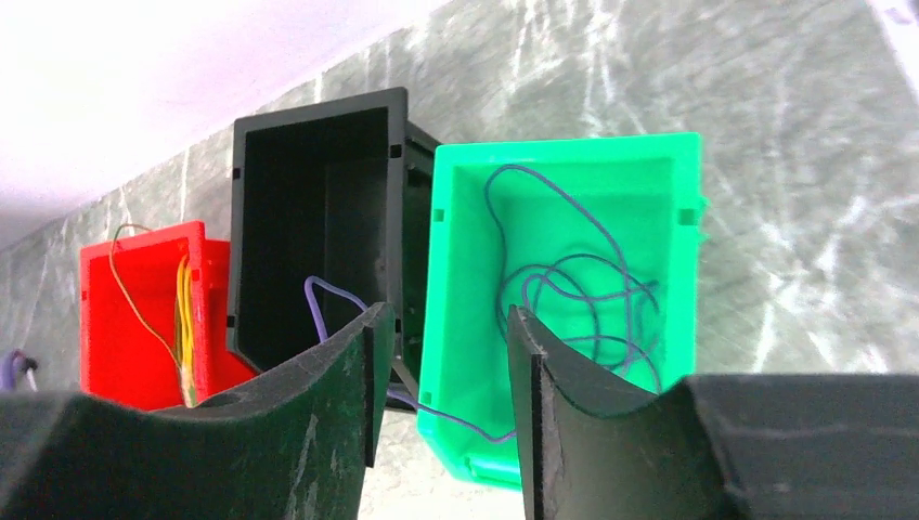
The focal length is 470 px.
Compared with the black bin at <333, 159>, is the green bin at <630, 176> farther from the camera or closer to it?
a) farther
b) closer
b

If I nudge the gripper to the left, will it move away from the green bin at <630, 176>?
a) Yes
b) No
a

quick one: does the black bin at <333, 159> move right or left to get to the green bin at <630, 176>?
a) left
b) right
b

